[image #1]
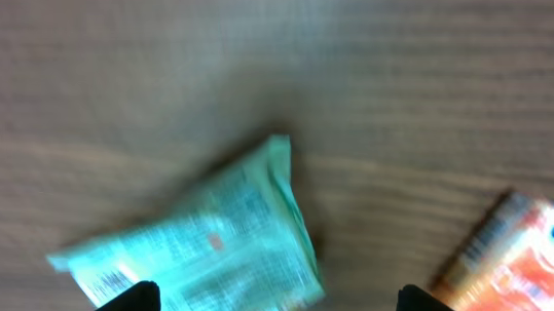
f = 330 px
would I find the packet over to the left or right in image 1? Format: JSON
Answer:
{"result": "right"}
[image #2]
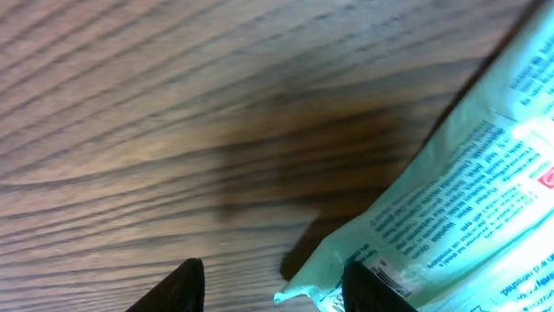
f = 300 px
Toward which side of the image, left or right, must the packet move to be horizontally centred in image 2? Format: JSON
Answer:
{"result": "left"}
